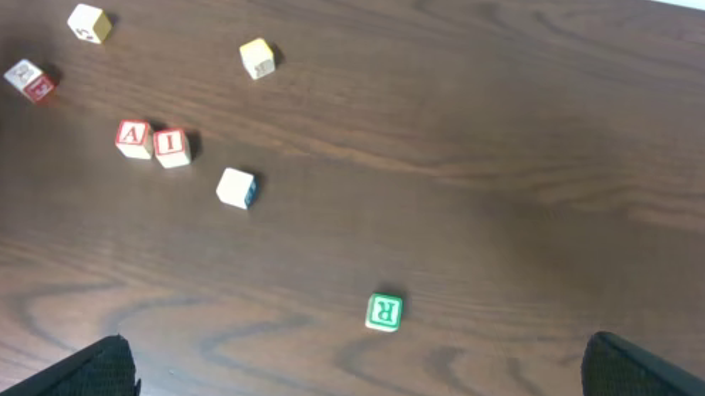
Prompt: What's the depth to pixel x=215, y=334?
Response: That's 45.8 centimetres.

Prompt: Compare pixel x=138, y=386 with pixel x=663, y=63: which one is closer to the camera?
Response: pixel x=138, y=386

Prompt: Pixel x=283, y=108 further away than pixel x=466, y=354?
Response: Yes.

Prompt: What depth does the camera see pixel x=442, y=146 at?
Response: Its depth is about 55.1 centimetres.

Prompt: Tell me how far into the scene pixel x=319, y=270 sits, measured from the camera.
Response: Approximately 48.8 centimetres.

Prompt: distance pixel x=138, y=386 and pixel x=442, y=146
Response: Roughly 41.0 centimetres in a straight line.

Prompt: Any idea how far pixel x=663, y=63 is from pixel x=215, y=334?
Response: Estimated: 66.3 centimetres.

